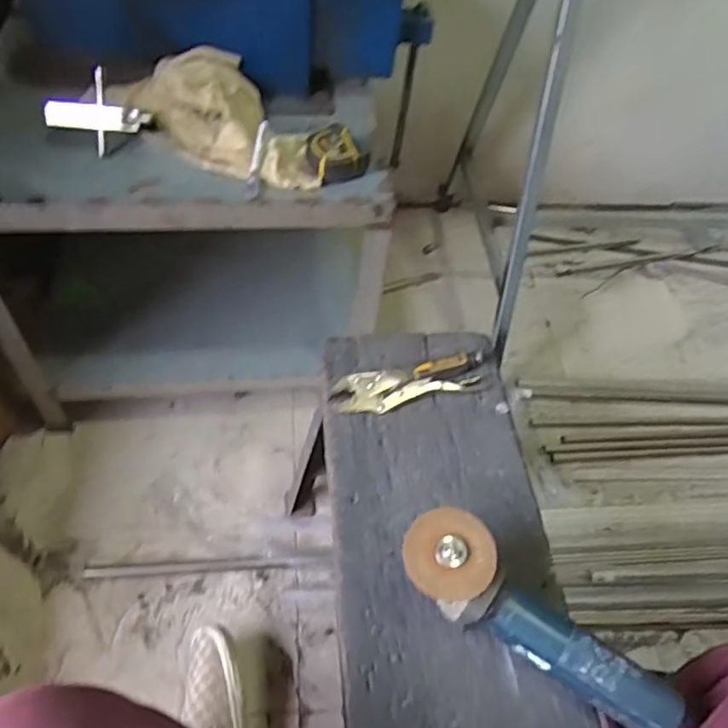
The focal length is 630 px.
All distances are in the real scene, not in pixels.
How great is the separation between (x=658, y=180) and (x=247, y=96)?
1.270 meters

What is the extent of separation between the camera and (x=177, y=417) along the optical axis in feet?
4.048

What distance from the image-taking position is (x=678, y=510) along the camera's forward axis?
4.048ft

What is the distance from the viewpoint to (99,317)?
1.259 meters

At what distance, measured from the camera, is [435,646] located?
2.137 feet

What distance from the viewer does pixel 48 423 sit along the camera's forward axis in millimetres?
1163

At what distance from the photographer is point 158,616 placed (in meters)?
1.015

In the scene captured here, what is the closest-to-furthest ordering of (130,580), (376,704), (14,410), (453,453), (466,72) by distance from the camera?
(376,704)
(453,453)
(130,580)
(14,410)
(466,72)

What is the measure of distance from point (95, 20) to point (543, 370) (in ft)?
3.387

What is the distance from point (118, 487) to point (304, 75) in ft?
2.538

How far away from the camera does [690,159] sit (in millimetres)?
1654

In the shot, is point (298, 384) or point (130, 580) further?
point (298, 384)

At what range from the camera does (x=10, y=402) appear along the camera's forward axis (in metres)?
1.162

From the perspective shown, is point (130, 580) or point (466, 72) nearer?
point (130, 580)

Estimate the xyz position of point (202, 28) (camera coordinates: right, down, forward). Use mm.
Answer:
(-224, -466, 869)

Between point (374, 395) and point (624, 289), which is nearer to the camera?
point (374, 395)

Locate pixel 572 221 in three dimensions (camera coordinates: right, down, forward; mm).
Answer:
(574, -393, 1724)

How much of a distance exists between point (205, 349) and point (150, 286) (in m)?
0.172

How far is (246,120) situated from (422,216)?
2.629 ft

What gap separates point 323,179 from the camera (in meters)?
0.849

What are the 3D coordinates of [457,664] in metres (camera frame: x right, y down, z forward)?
(0.096, 0.308, 0.643)

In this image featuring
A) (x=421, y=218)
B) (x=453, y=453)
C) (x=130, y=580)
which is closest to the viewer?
(x=453, y=453)

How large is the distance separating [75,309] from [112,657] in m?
0.642
